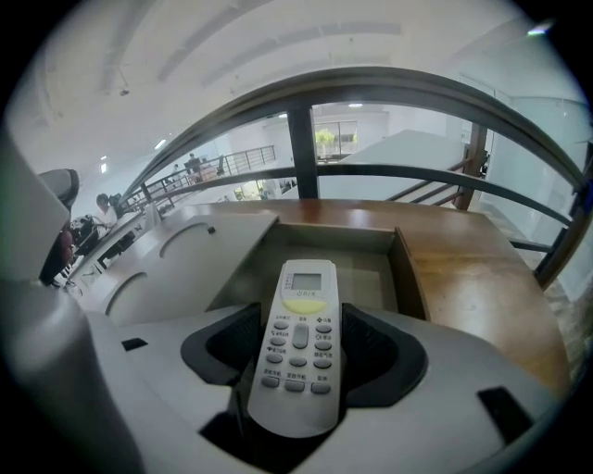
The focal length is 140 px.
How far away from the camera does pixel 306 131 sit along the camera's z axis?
0.298 m

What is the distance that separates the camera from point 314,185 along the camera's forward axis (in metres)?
0.382

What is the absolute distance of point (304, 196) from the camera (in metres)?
0.415

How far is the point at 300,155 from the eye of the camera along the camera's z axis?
340mm

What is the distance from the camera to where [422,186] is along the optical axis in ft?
4.340

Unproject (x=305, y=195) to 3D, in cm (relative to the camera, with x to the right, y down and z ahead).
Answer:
(2.4, -12.3, 41.2)

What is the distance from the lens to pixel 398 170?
0.954ft

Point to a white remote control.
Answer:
(298, 343)

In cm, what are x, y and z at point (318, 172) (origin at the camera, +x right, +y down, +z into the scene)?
(5.8, -17.8, 36.7)

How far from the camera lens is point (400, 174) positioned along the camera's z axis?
29.3cm

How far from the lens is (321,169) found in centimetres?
36.1
